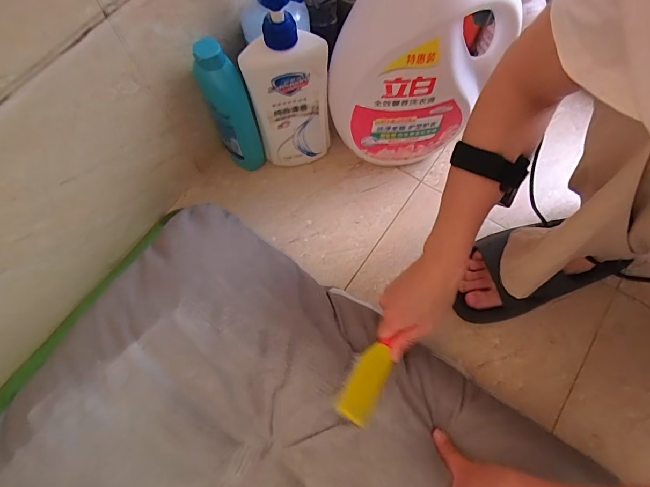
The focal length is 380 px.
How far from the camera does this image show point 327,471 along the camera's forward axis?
373 mm

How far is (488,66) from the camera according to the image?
0.471 meters

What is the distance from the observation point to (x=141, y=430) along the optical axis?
39.2cm

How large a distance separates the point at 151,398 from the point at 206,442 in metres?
0.076

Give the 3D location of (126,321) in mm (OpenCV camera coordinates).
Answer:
(-214, 84, 407)

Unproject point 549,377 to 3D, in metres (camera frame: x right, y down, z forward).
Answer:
(0.278, 0.166, 0.468)

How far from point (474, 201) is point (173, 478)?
1.364ft

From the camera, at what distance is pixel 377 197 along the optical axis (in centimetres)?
56.9

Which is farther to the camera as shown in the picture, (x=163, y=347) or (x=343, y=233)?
(x=343, y=233)

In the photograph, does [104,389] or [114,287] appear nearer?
[104,389]

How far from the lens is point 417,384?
0.411 m

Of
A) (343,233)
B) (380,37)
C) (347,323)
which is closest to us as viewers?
(380,37)

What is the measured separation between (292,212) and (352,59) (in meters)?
0.229

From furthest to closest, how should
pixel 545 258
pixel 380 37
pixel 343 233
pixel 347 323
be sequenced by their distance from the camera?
pixel 343 233 > pixel 347 323 > pixel 380 37 > pixel 545 258

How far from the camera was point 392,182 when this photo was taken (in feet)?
1.897

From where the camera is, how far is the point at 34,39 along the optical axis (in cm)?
31.1

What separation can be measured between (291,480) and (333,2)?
0.562 meters

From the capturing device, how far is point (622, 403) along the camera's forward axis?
17.82 inches

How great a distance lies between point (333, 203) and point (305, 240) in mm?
73

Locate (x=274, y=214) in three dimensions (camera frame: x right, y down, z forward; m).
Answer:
(-0.076, -0.044, 0.566)

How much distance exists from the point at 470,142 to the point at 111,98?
364 mm

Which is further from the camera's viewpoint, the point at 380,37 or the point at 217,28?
the point at 217,28

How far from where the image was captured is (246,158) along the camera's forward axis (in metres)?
0.578
